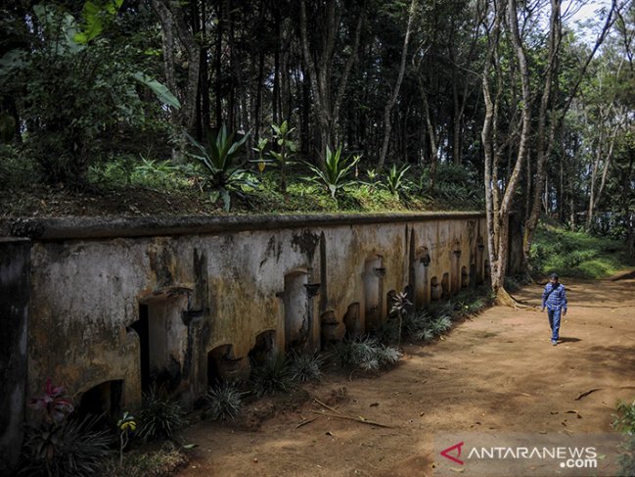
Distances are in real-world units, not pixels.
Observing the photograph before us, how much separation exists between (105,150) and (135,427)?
3.64 metres

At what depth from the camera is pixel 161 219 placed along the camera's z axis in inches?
243

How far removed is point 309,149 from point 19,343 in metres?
16.4

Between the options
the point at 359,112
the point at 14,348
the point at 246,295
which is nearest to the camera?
the point at 14,348

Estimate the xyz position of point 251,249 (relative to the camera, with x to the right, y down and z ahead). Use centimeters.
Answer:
(-96, 16, 756)

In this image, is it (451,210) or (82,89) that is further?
(451,210)

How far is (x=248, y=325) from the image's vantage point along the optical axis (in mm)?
7475

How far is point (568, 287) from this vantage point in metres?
17.4

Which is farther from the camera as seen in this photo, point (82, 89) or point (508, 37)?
point (508, 37)

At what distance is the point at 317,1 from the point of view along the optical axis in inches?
623

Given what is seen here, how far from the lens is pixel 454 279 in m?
15.2

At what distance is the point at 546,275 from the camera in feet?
64.6

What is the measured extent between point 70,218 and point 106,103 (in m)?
1.57

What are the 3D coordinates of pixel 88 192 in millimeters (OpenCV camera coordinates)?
(-2791, -561, 6297)

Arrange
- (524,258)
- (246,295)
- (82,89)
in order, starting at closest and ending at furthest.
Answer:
(82,89) < (246,295) < (524,258)

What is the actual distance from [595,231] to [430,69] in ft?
46.9

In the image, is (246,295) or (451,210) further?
(451,210)

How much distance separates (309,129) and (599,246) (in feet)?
46.8

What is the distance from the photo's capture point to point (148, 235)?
6.05 metres

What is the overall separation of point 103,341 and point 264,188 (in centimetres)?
454

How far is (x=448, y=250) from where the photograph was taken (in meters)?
14.5

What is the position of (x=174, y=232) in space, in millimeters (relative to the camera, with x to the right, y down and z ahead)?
(-1756, -72, 6334)

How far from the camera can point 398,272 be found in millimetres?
11651
